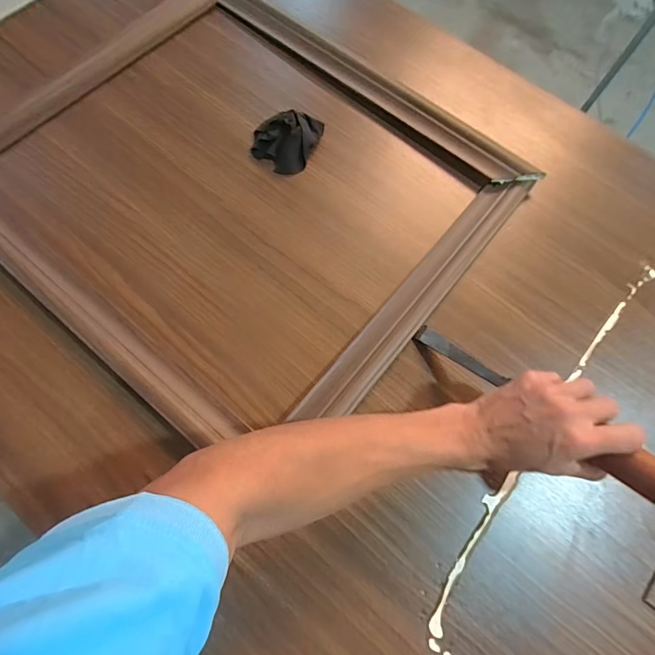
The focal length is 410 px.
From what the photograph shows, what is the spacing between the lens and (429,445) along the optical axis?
33.4 cm

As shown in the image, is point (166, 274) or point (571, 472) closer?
point (571, 472)

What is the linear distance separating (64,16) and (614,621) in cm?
102.9

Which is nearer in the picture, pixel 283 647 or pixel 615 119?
pixel 283 647

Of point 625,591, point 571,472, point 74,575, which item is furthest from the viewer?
point 625,591

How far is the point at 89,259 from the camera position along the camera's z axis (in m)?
0.477

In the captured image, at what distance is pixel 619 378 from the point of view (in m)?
0.463

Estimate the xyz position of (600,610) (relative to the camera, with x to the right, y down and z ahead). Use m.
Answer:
(0.257, 0.266, 0.389)

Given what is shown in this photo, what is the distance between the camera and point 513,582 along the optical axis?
1.281ft

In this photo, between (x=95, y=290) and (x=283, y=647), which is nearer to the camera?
(x=283, y=647)

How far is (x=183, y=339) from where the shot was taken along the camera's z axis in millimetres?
453

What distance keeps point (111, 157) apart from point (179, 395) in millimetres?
340

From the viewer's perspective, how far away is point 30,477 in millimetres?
393

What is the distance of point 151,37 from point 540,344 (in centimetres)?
69.8

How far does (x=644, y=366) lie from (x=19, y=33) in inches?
37.82

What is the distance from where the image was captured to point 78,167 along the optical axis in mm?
529

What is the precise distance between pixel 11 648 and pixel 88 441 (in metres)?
0.315

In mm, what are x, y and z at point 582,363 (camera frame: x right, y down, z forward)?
(288, 41, 467)

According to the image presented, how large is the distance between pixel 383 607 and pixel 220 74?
2.284ft

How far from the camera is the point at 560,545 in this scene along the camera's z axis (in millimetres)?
403

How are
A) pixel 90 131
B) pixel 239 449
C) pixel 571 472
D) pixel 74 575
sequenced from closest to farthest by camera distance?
pixel 74 575
pixel 239 449
pixel 571 472
pixel 90 131

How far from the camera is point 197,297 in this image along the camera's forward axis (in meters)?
0.474

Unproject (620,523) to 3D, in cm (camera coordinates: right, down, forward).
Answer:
(29.3, 19.6, 41.3)
